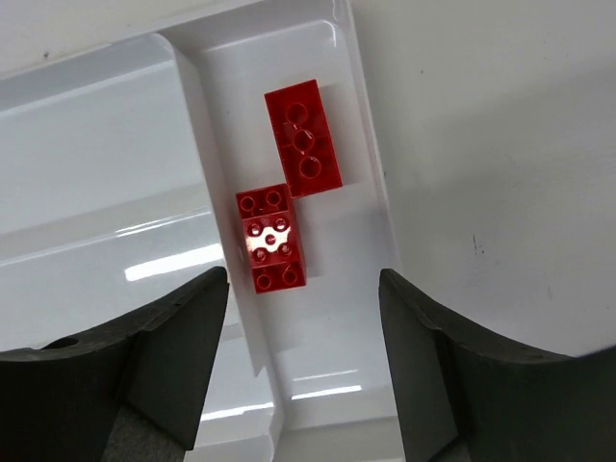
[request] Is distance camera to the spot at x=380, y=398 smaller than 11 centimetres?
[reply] nope
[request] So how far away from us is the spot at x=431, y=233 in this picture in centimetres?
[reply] around 23.9 centimetres
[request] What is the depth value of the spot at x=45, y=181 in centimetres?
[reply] around 25.6 centimetres
